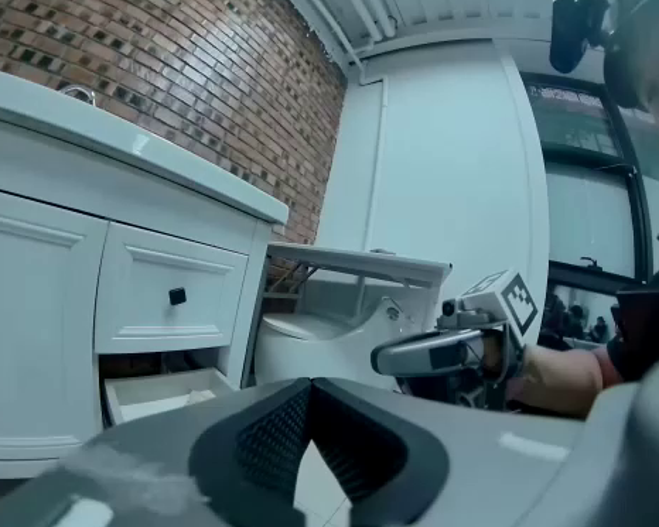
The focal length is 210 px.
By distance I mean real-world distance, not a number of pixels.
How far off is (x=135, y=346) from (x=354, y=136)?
176.2 centimetres

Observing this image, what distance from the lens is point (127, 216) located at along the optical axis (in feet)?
0.836

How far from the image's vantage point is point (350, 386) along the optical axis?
0.321 feet

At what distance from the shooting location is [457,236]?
3.636 ft

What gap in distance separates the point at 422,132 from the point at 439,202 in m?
0.550

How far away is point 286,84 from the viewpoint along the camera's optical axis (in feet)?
3.512

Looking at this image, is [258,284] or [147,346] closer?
[147,346]

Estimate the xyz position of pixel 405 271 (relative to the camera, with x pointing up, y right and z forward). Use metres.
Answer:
(-0.026, 0.234, 0.653)

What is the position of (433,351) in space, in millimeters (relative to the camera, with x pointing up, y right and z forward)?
(-81, 99, 186)

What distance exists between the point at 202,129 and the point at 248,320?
2.688 ft

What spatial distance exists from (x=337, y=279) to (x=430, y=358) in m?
1.105

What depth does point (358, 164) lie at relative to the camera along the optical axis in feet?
4.771

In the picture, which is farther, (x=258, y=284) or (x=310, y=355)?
(x=310, y=355)

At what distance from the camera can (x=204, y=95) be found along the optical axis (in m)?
0.690

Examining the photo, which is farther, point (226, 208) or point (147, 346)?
point (226, 208)

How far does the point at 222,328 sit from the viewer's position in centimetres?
43.9

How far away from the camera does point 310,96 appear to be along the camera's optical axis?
4.158ft
